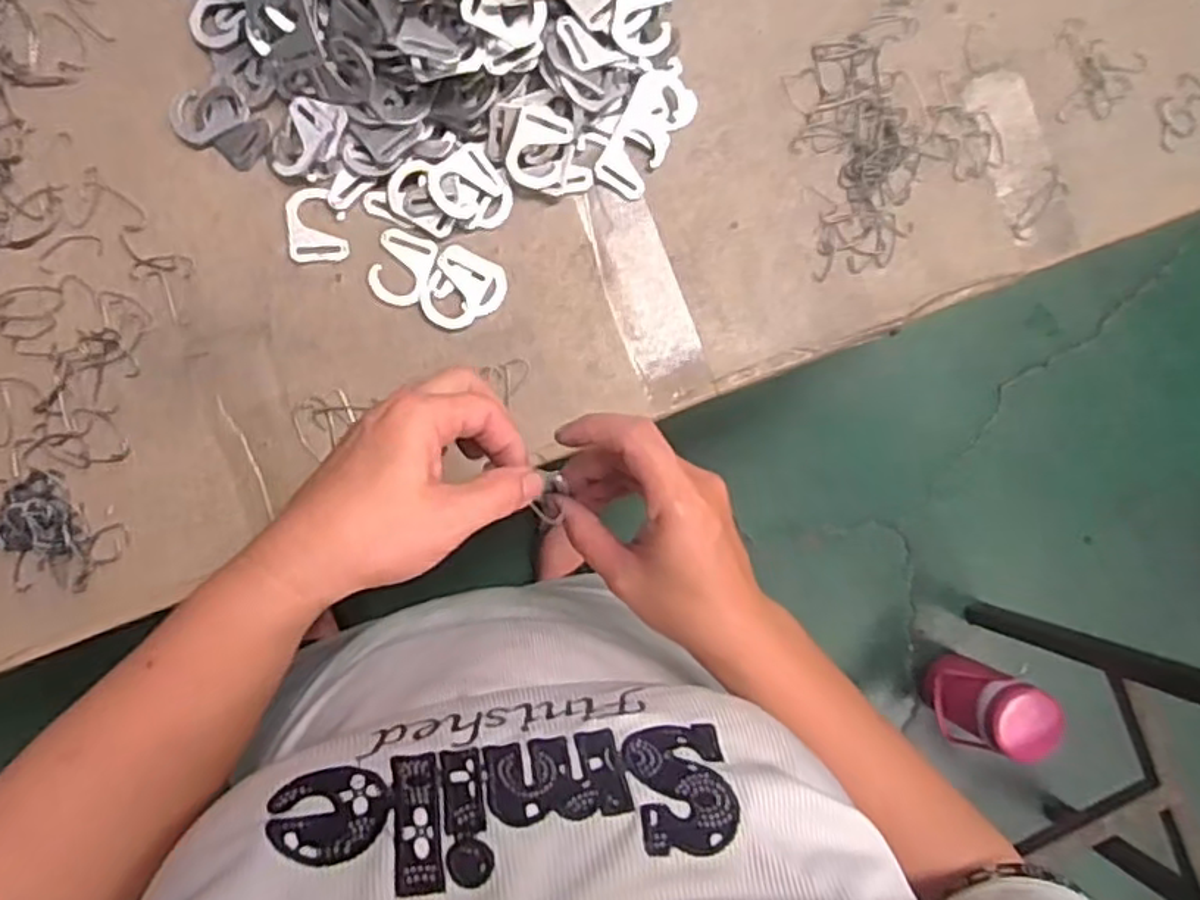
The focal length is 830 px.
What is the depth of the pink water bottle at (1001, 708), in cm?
127.3
